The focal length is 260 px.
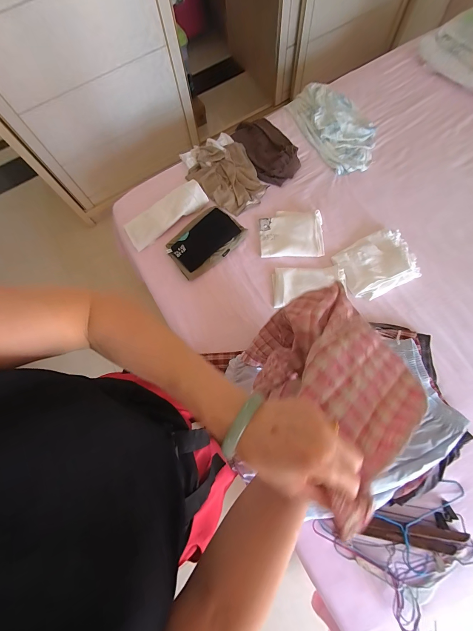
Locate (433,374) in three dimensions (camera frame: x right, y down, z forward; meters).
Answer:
(0.614, 0.184, 0.821)

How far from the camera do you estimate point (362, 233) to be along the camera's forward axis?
979mm

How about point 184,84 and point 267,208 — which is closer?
point 267,208

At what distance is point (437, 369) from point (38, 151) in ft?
5.937

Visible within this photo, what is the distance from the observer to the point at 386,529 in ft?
2.294

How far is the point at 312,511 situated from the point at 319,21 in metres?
2.243

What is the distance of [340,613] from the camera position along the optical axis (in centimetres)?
69.8

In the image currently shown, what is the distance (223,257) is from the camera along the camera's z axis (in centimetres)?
99.8

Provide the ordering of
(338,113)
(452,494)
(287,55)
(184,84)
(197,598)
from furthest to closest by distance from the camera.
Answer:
(287,55) > (184,84) > (338,113) > (452,494) > (197,598)

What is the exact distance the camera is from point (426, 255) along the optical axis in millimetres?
967

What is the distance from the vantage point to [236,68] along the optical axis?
197.0cm

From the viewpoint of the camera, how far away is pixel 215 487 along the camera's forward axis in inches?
20.80

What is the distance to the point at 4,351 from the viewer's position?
0.207m

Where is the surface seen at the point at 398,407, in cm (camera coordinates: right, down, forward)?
(20.8, 11.9, 33.9)

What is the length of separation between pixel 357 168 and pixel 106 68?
1123mm

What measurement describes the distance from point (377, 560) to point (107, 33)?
1.965m

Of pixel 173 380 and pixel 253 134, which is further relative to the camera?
pixel 253 134

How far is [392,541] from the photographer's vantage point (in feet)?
2.307

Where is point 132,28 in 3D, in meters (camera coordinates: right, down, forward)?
(-0.410, -1.135, 1.041)

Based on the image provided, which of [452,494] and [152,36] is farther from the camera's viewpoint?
[152,36]

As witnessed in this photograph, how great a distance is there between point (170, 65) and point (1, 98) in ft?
2.309

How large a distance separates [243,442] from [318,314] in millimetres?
239

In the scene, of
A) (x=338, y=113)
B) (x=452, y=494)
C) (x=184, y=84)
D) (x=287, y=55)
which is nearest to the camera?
(x=452, y=494)
